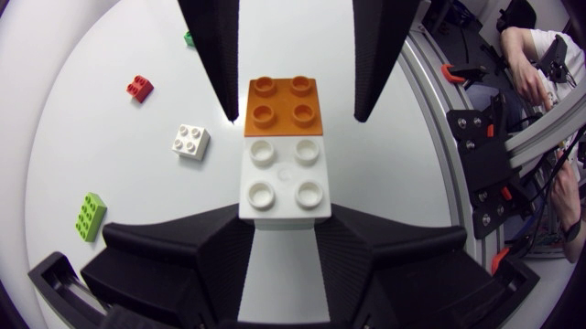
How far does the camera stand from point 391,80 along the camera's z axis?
25.4 cm

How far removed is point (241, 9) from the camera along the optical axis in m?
0.32

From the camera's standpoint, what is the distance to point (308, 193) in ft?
0.22

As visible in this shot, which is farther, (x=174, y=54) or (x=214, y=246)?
(x=174, y=54)

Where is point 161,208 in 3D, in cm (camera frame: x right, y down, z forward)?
(-13.5, 6.6, 19.5)

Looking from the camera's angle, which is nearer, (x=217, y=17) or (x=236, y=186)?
(x=217, y=17)

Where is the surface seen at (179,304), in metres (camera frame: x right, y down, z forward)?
(-0.021, 0.031, 0.029)

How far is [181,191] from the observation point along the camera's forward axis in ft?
0.66

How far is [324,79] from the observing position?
9.93 inches

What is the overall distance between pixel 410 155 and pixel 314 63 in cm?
17.2

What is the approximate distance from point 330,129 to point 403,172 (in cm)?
9.8

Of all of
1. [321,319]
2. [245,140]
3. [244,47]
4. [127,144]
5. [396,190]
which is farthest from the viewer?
[244,47]

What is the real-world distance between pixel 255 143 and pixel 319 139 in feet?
0.08

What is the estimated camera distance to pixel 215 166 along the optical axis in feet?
0.70

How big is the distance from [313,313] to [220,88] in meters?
0.21

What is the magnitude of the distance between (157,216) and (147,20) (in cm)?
43.3

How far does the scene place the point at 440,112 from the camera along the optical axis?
198 millimetres

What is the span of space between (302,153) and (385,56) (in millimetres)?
52

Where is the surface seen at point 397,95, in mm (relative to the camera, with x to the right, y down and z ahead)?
(155, -73, 245)

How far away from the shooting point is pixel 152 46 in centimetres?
29.4

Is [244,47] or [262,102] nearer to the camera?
[262,102]

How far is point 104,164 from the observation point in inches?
8.38

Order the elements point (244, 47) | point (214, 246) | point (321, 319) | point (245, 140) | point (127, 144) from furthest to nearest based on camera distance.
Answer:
point (244, 47) > point (127, 144) > point (321, 319) > point (245, 140) > point (214, 246)
